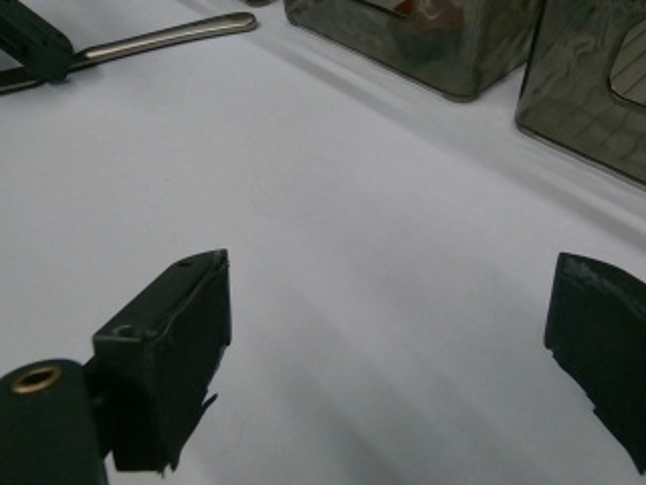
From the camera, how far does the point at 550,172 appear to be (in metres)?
0.176

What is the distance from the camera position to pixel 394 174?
18.6 centimetres

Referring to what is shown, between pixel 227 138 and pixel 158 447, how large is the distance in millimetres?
170

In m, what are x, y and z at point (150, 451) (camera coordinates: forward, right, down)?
(0.067, -0.026, 0.032)

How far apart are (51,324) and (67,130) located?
121 millimetres

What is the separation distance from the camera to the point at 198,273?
0.276 feet

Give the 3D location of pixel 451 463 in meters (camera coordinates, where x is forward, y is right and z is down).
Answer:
(0.115, 0.034, 0.059)

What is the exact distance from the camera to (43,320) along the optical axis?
0.531 ft

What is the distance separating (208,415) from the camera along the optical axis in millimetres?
133

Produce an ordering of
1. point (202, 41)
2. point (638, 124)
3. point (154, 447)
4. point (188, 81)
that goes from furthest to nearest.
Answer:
point (202, 41) → point (188, 81) → point (638, 124) → point (154, 447)

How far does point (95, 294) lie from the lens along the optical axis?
166 mm

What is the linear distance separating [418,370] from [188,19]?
0.930 feet

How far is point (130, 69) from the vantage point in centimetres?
26.7

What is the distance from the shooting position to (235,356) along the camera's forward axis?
143 mm

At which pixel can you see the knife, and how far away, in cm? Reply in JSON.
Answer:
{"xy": [168, 35], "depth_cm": 27.8}

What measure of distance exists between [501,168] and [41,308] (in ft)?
0.615

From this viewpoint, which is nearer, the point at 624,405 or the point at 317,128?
the point at 624,405

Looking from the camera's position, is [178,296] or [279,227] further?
[279,227]
